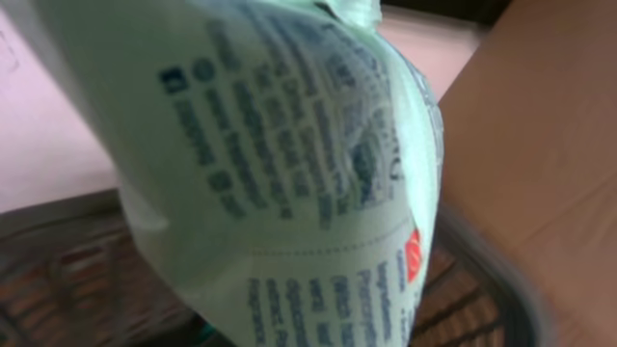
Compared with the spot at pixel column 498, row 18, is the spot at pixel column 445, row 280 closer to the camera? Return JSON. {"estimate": true}
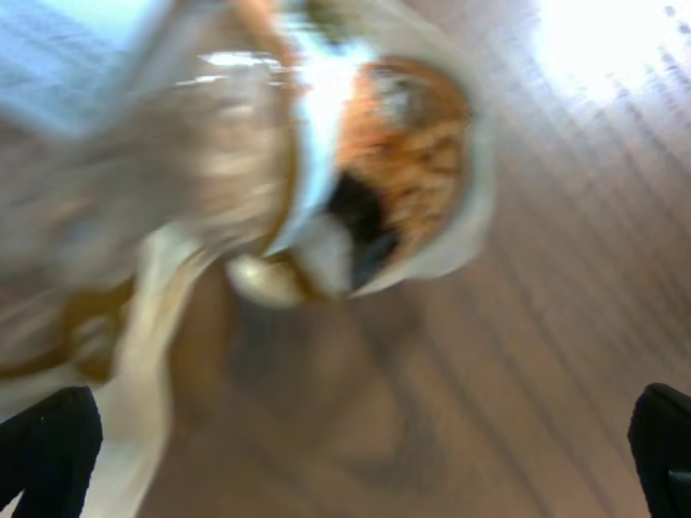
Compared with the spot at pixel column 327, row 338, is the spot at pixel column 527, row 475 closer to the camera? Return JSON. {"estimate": false}
